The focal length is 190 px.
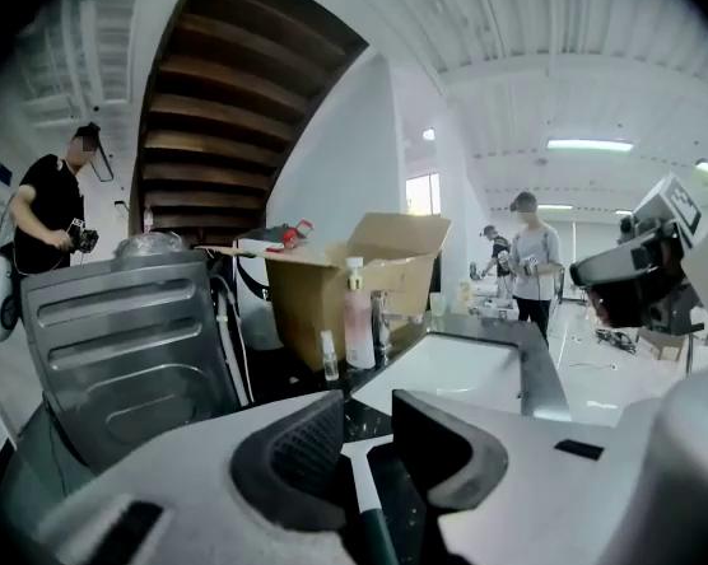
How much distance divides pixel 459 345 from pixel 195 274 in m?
0.768

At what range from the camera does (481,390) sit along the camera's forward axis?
32.0 centimetres

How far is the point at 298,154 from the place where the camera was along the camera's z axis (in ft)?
5.631

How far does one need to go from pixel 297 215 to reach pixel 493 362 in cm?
187.7

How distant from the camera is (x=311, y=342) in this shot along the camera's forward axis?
59.8 centimetres

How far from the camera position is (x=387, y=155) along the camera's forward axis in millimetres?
1115

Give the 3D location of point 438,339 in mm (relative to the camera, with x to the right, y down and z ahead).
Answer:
(288, 192, 600)

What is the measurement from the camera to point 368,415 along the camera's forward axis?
0.277 meters

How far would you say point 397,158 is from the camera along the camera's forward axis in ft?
3.526

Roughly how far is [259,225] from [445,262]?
2148mm

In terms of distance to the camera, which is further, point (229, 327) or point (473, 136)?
point (473, 136)

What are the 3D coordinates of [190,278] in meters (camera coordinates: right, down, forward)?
(-0.401, -0.017, 0.396)

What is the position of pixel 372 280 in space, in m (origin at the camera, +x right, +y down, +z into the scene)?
(0.051, -0.006, 0.530)

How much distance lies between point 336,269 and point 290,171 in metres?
1.856

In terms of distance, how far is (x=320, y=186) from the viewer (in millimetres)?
1546

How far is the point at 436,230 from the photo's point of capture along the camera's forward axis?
0.904 meters

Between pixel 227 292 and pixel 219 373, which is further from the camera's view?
pixel 227 292

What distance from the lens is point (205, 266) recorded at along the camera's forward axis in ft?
1.391

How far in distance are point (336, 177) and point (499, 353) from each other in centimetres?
151.0

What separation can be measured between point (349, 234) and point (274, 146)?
1.197 meters

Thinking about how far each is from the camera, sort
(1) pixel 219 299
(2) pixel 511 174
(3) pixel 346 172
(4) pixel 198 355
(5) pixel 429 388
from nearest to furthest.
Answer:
(5) pixel 429 388 → (4) pixel 198 355 → (1) pixel 219 299 → (3) pixel 346 172 → (2) pixel 511 174

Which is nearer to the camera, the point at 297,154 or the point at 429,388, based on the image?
the point at 429,388

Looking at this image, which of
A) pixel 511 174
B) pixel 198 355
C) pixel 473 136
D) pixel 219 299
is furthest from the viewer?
pixel 511 174
